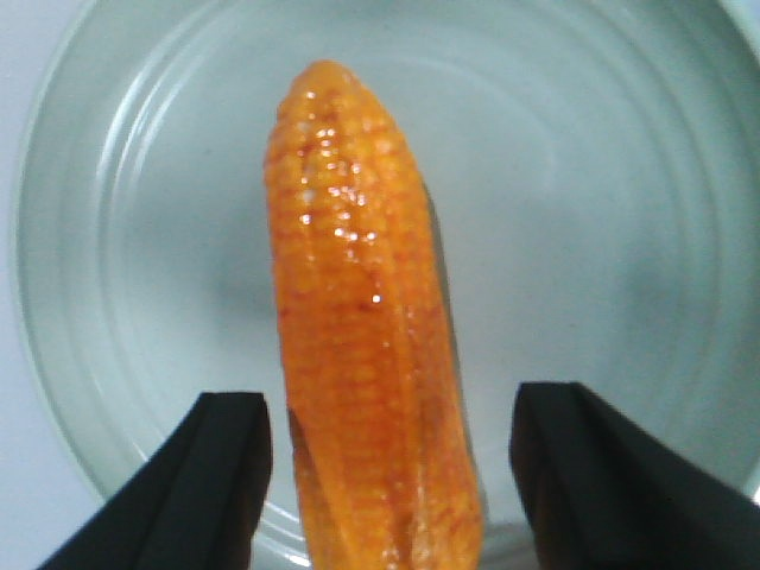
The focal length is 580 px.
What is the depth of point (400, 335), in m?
0.12
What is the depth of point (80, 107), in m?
0.16
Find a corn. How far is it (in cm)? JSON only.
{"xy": [386, 481], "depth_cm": 12.2}
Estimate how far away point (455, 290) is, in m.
0.15
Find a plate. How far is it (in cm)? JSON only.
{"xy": [584, 131], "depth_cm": 14.0}
